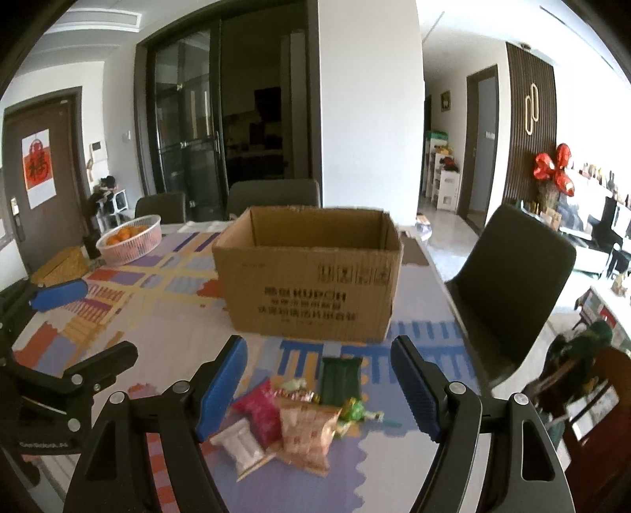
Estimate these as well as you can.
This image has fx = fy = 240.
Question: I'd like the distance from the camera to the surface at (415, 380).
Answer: ~8.0 cm

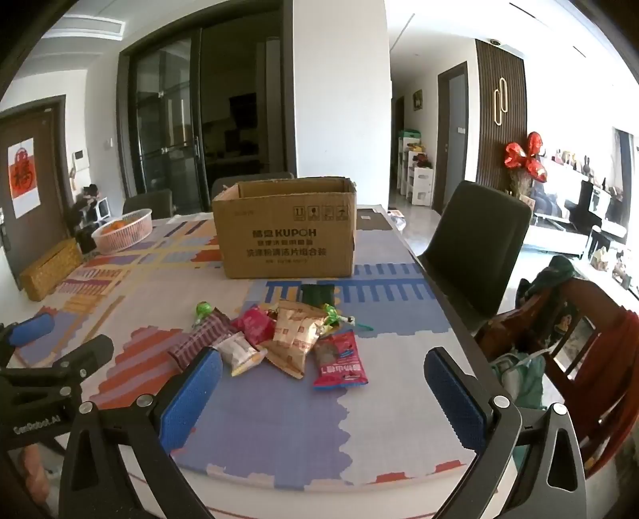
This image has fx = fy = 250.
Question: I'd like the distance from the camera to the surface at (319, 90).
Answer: ~118.3 cm

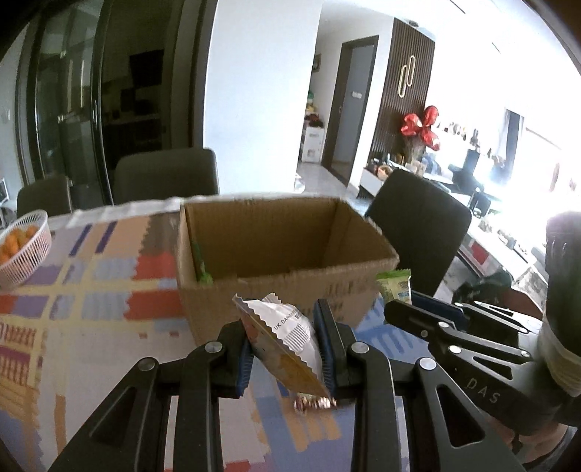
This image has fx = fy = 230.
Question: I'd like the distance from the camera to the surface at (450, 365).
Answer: ~8.0 cm

